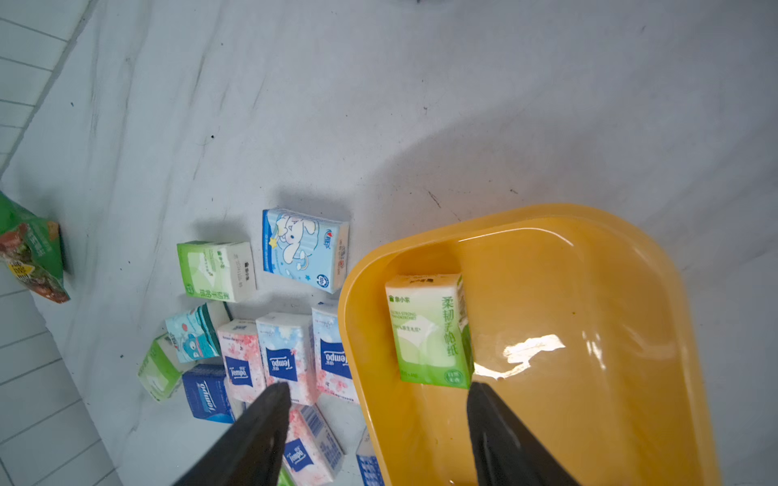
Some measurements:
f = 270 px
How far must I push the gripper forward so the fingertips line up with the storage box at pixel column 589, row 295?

In the pointing direction, the distance still to close between the jaws and the storage box at pixel column 589, row 295 is 3.1 inches.

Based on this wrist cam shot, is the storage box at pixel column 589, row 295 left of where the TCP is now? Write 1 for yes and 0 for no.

0

